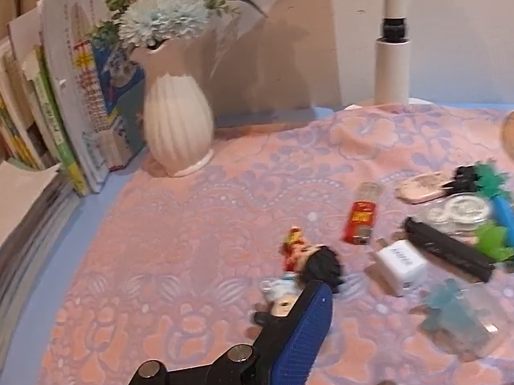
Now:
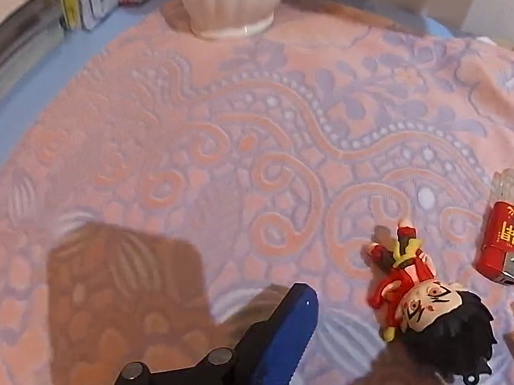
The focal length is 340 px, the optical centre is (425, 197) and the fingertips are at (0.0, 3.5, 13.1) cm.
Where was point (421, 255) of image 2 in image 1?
[300, 238]
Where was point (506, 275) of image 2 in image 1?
[358, 238]
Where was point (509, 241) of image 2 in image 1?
[359, 220]
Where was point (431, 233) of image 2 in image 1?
[315, 232]
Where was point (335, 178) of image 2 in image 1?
[262, 223]
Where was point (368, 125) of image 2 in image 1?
[276, 191]
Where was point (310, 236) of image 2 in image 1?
[253, 251]
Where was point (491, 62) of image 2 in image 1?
[351, 122]
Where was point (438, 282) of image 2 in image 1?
[305, 244]
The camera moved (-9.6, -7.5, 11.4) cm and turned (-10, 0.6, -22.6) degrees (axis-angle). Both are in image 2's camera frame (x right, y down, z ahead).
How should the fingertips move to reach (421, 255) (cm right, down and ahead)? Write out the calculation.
In image 1: (300, 238)
Lens distortion: small
Without the rotation = (300, 238) rotated by (10, -0.6, 22.6) degrees = (301, 128)
Parallax in y = 128 - 255 = -127 px
Pixels from centre = 128 - 197 = -69 px
Depth = (focal length × move down - pixels from centre × move ahead) / parallax = (340 × (-7.5) - (-69) × 11.4) / (-127) = (-2550 - (-786.6)) / (-127) = -1763.4 / (-127) = 13.9 cm
Right of the camera = (x - centre x) × depth / focal length = (421 - 425) × 13.9 / 340 = -0.2 cm
Down from the camera = (y - centre y) × depth / focal length = (255 - 197) × 13.9 / 340 = 2.4 cm
From the fingertips = (right, down, depth) - fingertips = (-0.2, 2.4, 13.9) - (0.0, 3.5, 13.1) = (-0.2, -1.1, 0.8) cm
Between the fingers? maybe
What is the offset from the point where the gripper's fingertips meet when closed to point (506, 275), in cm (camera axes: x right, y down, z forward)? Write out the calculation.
In image 1: (358, 238)
Lens distortion: small
Without the rotation = (358, 238) rotated by (10, -0.6, 22.6) degrees = (355, 150)
Parallax in x = 355 - 506 = -151 px
Pixels from centre = 355 - 425 = -70 px
Depth = (focal length × move right - pixels from centre × move ahead) / parallax = (340 × (-9.6) - (-70) × 11.4) / (-151) = (-3264 - (-798)) / (-151) = -2466 / (-151) = 16.3 cm
Right of the camera ≈ 4.0 cm
Down from the camera ≈ 3.9 cm
From the fingertips = (right, down, depth) - fingertips = (4.0, 3.9, 16.3) - (0.0, 3.5, 13.1) = (4.0, 0.4, 3.2) cm
Between the fingers? no
